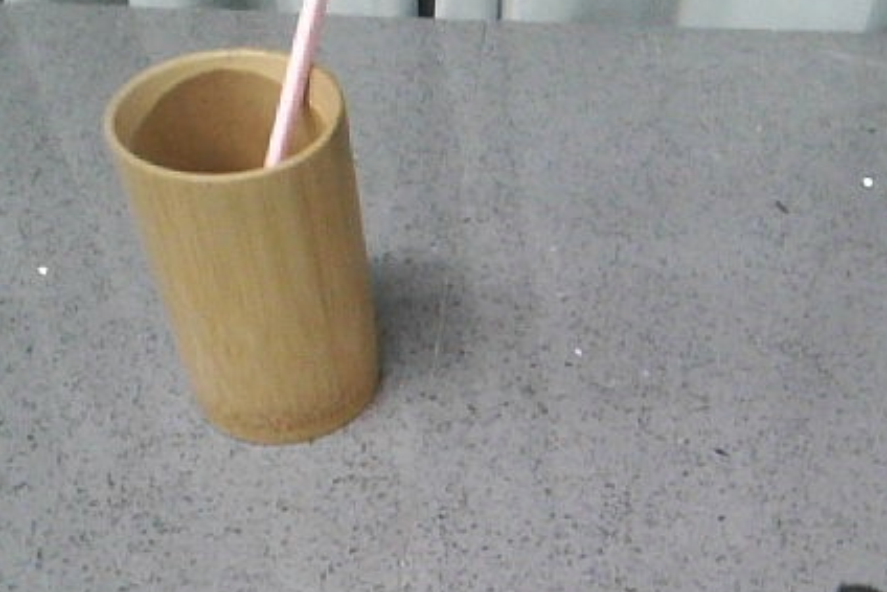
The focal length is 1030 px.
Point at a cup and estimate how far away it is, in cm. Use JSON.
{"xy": [254, 249], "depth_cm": 33.7}
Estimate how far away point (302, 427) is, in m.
0.408
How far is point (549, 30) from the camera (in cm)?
65.5
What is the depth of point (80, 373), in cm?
44.2
